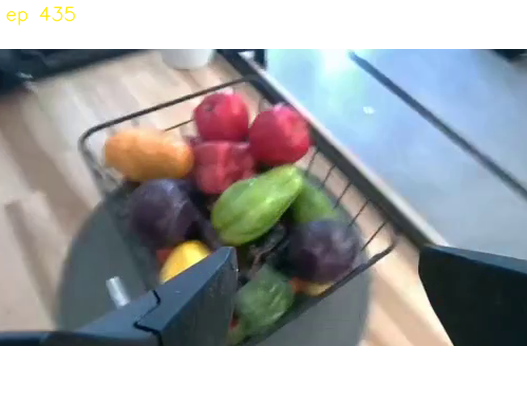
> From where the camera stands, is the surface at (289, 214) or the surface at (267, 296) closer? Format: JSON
{"value": "surface at (267, 296)"}
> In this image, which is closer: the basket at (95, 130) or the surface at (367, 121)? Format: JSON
{"value": "basket at (95, 130)"}
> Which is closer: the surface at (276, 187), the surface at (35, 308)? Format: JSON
{"value": "surface at (276, 187)"}
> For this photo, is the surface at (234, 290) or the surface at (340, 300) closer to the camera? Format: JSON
{"value": "surface at (234, 290)"}
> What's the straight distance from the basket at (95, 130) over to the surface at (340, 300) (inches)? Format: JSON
{"value_in": 13.4}
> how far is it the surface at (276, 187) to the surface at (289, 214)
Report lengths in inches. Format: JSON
{"value_in": 1.9}
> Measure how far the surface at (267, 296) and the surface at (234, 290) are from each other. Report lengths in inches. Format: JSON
{"value_in": 7.7}
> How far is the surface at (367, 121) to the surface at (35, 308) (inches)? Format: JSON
{"value_in": 68.5}
